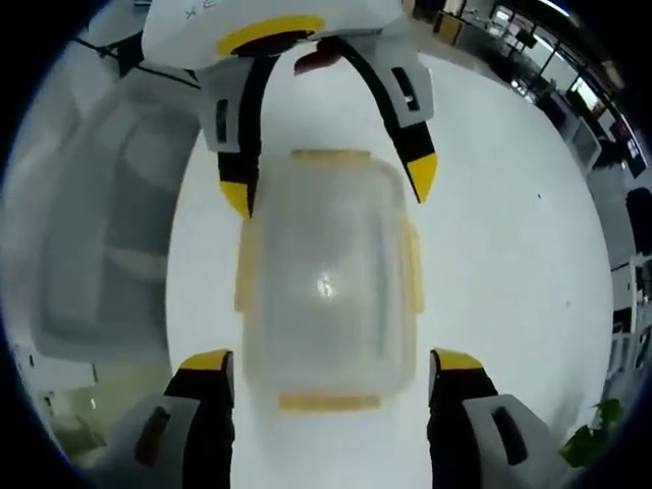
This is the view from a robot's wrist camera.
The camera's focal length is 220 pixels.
- quick check: pixel x=396, y=129 or pixel x=313, y=371 closer to cam? Answer in a sentence.
- Pixel x=396, y=129 is in front.
- How far away from the viewer does pixel x=398, y=375 sit? [millimetres] Roughly is fine. Answer in a sentence.
- The camera is 175 millimetres from pixel x=398, y=375.
- Looking at this photo, what's the depth of pixel x=455, y=148? [millimetres] Roughly is fine. Tell me briefly.
- Somewhere near 259 millimetres.
- Who's farther from the camera here, pixel x=314, y=95 or pixel x=376, y=194? Answer in a sentence.
- Pixel x=314, y=95 lies farther out.
- Estimate depth: pixel x=465, y=157. [millimetres] Roughly is fine. Tell me briefly.
- Estimated at 255 millimetres.
